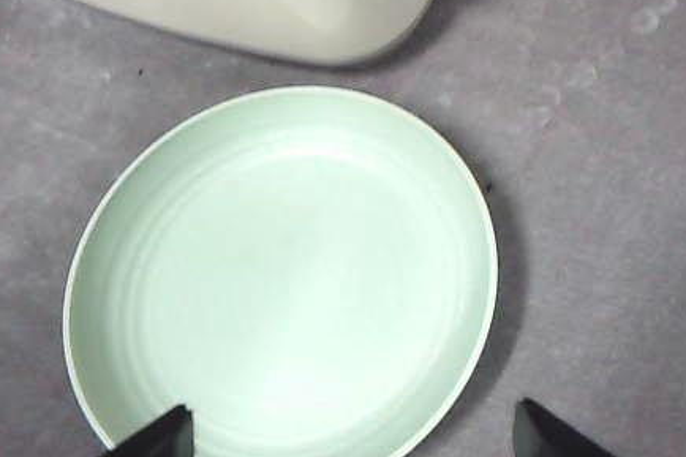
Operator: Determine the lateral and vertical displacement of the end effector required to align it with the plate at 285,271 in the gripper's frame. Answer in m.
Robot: left: 0.03 metres / down: 0.06 metres
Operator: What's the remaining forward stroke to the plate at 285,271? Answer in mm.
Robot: 211 millimetres
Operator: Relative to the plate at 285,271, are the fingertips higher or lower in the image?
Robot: lower
